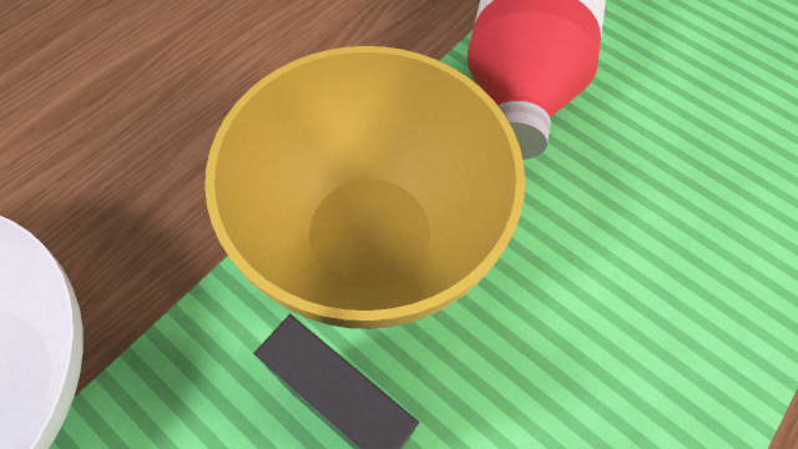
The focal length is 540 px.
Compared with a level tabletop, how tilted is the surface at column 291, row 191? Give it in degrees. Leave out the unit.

52

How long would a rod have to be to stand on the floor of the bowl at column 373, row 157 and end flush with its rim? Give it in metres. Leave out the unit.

0.063

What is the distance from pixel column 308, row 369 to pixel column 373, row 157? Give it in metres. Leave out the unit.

0.143

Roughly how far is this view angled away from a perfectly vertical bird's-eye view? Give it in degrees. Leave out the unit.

26

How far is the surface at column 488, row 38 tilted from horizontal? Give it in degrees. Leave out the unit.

62

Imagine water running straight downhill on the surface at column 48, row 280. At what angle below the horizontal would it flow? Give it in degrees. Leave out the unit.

53

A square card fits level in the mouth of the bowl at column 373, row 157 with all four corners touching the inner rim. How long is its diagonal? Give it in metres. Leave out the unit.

0.122

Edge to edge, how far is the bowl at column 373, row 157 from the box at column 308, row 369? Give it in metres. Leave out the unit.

0.006

